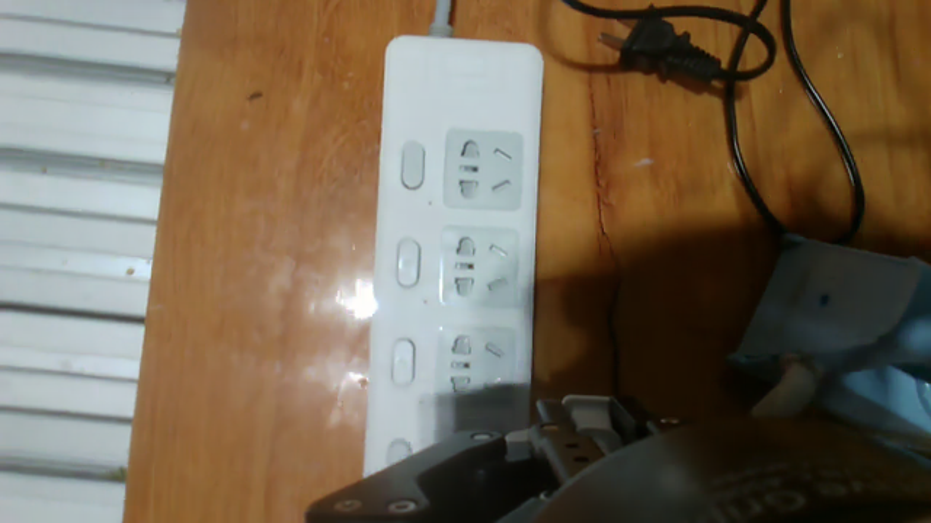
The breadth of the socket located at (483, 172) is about 3.3 cm.
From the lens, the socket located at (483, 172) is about 28.5 cm away.
